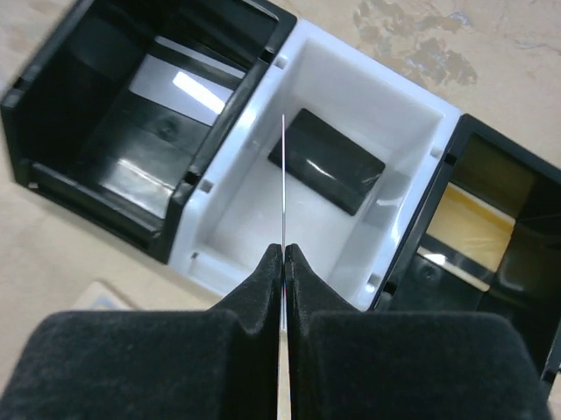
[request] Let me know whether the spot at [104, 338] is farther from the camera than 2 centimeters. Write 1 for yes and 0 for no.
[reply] 1
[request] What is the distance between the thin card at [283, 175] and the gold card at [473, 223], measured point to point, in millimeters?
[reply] 166 millimeters
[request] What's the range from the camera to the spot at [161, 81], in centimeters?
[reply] 27.6 centimeters
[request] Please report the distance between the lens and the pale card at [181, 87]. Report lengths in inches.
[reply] 10.9 inches
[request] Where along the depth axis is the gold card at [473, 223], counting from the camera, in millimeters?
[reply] 288 millimeters
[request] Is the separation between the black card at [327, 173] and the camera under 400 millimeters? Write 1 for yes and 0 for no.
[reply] 1
